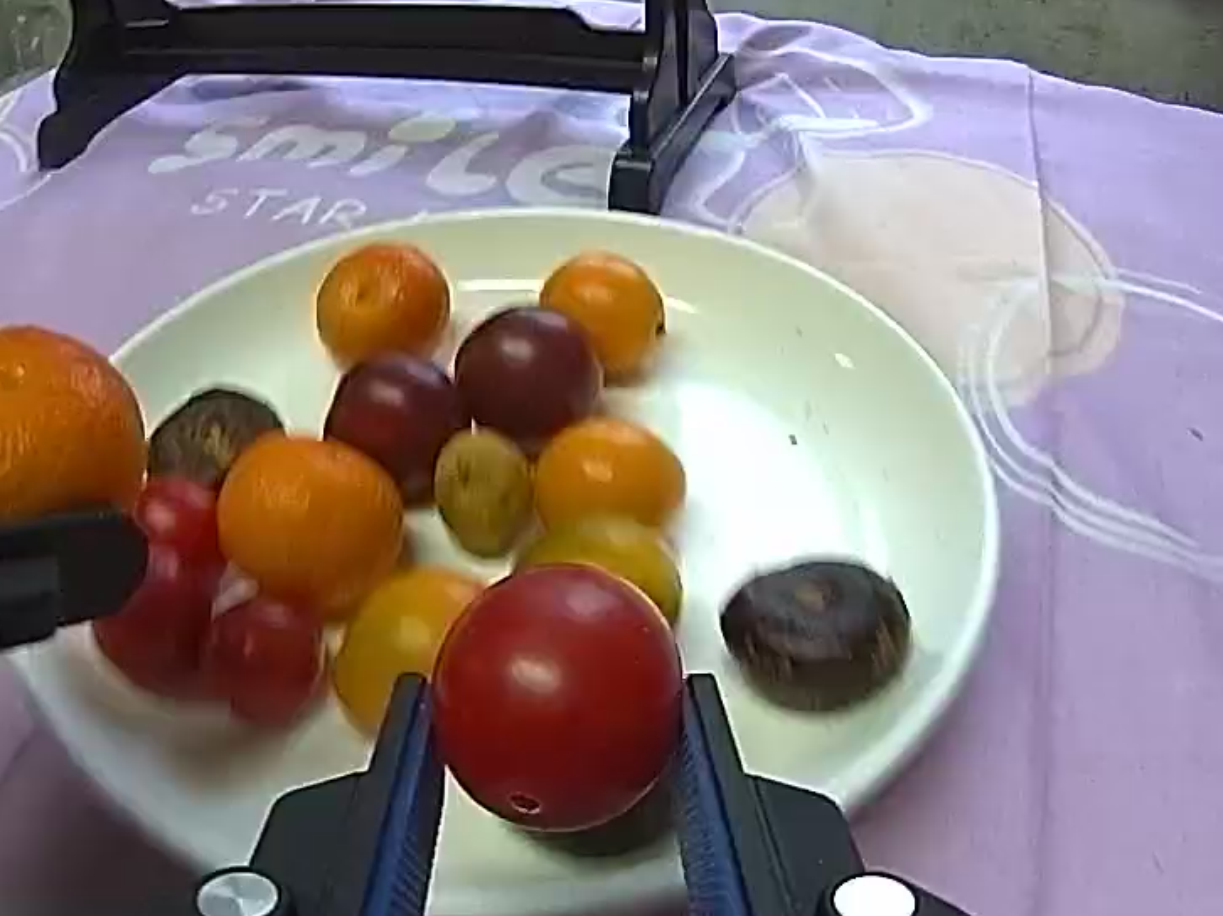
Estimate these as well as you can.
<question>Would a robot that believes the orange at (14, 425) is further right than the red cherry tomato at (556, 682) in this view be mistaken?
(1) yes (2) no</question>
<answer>1</answer>
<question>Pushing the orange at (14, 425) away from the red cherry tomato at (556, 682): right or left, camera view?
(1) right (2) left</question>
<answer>2</answer>
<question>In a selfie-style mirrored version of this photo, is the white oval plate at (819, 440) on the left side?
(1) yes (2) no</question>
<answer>1</answer>
